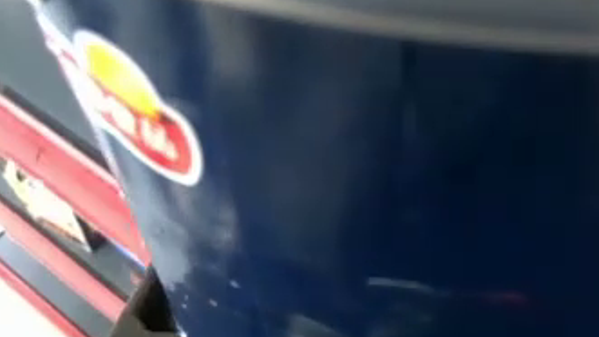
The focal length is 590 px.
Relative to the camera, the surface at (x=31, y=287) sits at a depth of 1176 mm.
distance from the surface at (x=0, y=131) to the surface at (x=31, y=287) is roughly 893 mm
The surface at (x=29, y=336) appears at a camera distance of 1214 mm.
